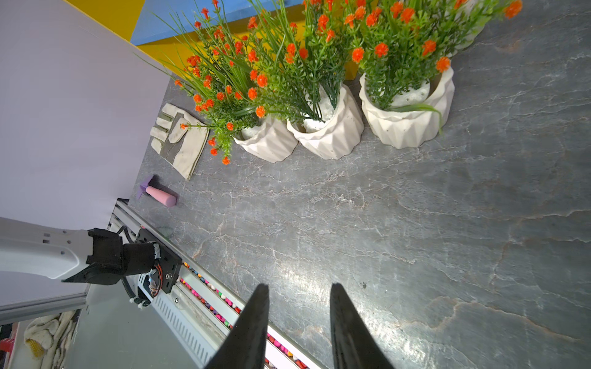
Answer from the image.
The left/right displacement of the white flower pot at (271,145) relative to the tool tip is 0.040 metres to the left.
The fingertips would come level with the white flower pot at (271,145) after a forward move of 0.235 metres.
